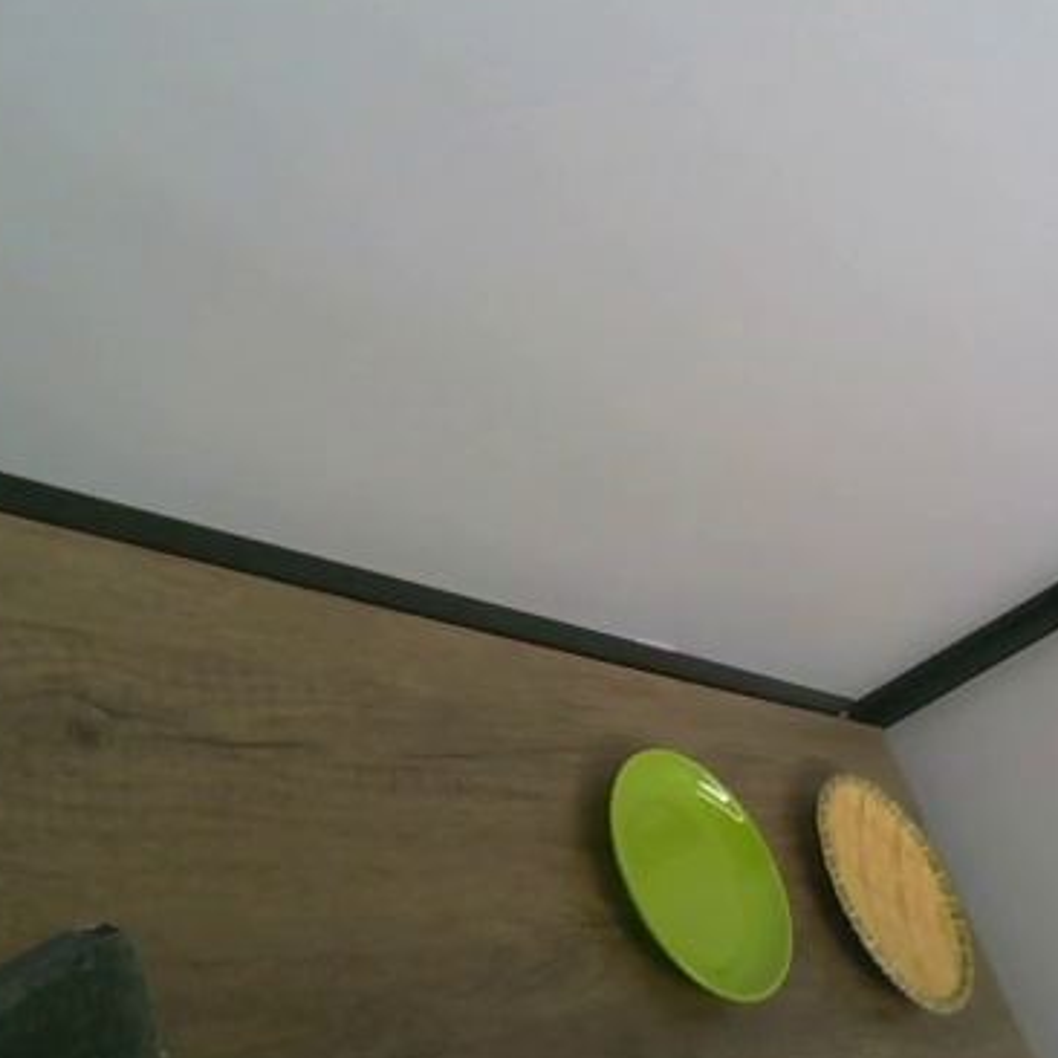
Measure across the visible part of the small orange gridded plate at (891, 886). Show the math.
Physical span ≈ 17.8 cm
Edges: (837, 775), (955, 1011)
Span in the image = sqrt((955 - 837)^2 + (1011 - 775)^2) = 264 px
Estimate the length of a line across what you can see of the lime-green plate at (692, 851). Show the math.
Physical span ≈ 15.2 cm
Edges: (640, 753), (763, 998)
Span in the image = sqrt((763 - 640)^2 + (998 - 753)^2) = 274 px
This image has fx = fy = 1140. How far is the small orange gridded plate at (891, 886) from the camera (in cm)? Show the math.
Depth = focal length * physical span / span in the image = 1140 * 17.8 / 264 = 76.9 cm
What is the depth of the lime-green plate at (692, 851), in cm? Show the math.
Depth = focal length * physical span / span in the image = 1140 * 15.2 / 274 = 63.2 cm
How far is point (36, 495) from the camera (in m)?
0.475
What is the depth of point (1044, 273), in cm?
60.9
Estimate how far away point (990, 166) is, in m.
0.527
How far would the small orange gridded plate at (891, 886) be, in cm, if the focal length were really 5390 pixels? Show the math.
Depth = focal length * physical span / span in the image = 5390 * 17.8 / 264 = 363.4 cm
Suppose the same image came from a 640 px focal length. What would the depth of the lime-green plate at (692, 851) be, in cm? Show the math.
Depth = focal length * physical span / span in the image = 640 * 15.2 / 274 = 35.5 cm
